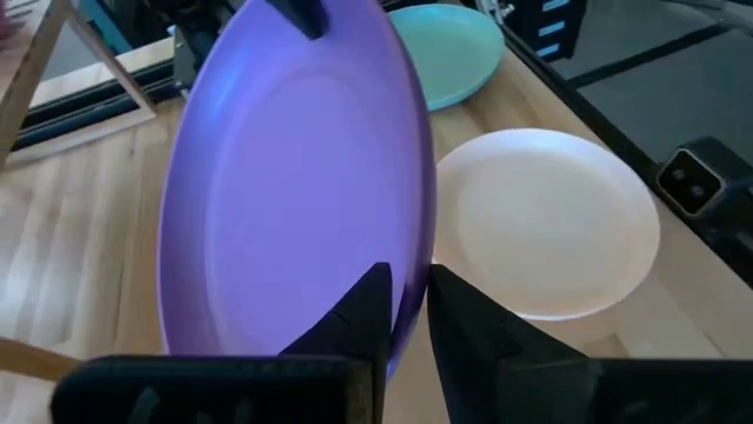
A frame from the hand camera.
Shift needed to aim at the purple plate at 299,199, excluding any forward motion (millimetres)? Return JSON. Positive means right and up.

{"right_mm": -45, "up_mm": 6}

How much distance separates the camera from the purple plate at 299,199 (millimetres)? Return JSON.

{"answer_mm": 164}

